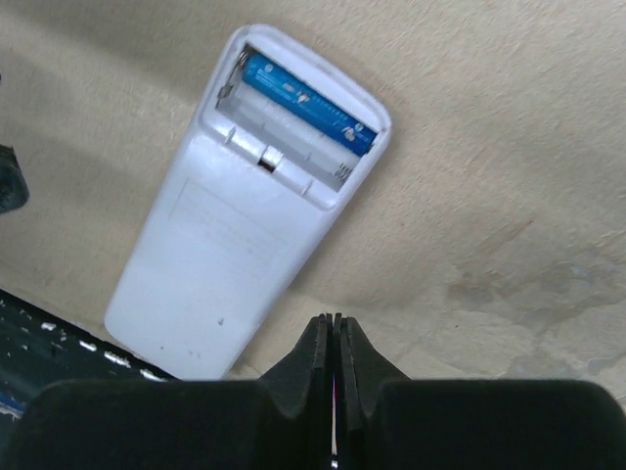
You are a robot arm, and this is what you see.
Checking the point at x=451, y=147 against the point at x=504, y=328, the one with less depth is the point at x=451, y=147.
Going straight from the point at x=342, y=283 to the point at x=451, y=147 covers 6.3 centimetres.
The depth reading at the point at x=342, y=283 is 16.0 centimetres.
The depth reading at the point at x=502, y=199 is 13.4 centimetres.
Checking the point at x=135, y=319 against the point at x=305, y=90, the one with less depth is the point at x=305, y=90.
